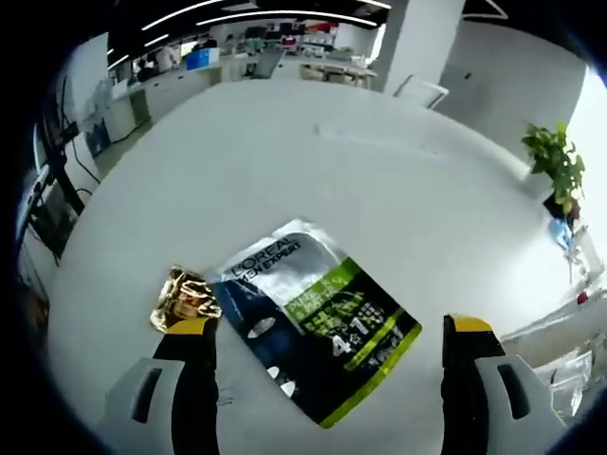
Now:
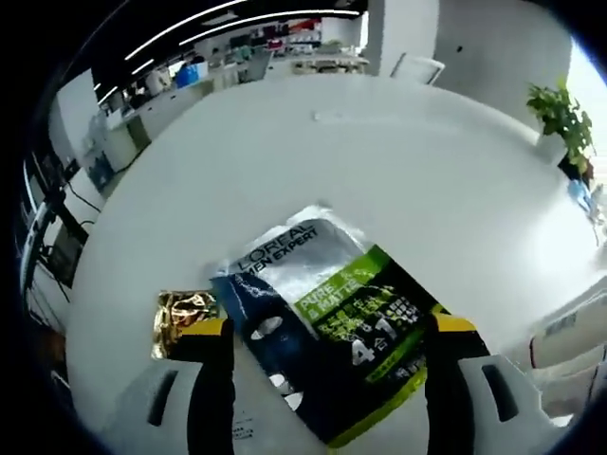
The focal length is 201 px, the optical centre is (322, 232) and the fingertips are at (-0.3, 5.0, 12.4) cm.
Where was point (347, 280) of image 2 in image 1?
[326, 287]
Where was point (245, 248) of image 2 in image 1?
[237, 257]
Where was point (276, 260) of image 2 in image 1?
[266, 268]
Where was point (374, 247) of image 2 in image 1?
[347, 259]
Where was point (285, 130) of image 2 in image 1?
[286, 140]
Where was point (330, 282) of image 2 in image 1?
[313, 289]
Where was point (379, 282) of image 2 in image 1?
[352, 289]
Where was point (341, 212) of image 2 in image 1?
[325, 226]
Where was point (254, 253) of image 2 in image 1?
[246, 261]
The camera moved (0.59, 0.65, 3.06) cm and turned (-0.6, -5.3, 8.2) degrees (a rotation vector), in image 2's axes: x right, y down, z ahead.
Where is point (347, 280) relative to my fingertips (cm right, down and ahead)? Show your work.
Same point in image 1: (326, 287)
Lens distortion: small
Without the rotation = (326, 287) rotated by (0.6, 5.3, -8.2) degrees = (352, 283)
Shift in x = 352 - 347 = 5 px, too small to triangulate
Estimated depth: about 13.4 cm
Right of the camera = (x - centre x) * depth / focal length = (347 - 322) * 13.4 / 201 = 1.7 cm
Down from the camera = (y - centre y) * depth / focal length = (280 - 232) * 13.4 / 201 = 3.2 cm
Offset = (right, down, depth) - fingertips = (1.7, 3.2, 13.4) - (-0.3, 5.0, 12.4) = (2.0, -1.8, 1.0) cm
Would closing now pinch that exact spot? maybe
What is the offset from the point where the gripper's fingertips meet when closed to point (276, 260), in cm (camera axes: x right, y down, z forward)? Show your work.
Same point in image 1: (266, 268)
Lens distortion: small
Without the rotation = (266, 268) rotated by (0.6, 5.3, -8.2) degrees = (291, 271)
Shift in x = 291 - 276 = 15 px
Pixels from centre = 291 - 322 = -31 px
Depth = (focal length * move right - pixels from centre * move ahead) / shift = (201 * 0.59 - (-31) * 3.06) / 15 = (118.59 - (-94.86)) / 15 = 213.45 / 15 = 14.2 cm
Right of the camera = (x - centre x) * depth / focal length = (276 - 322) * 14.2 / 201 = -3.2 cm
Down from the camera = (y - centre y) * depth / focal length = (260 - 232) * 14.2 / 201 = 2.0 cm
Offset = (right, down, depth) - fingertips = (-3.2, 2.0, 14.2) - (-0.3, 5.0, 12.4) = (-2.9, -3.0, 1.8) cm
Would closing now pinch that exact spot? no
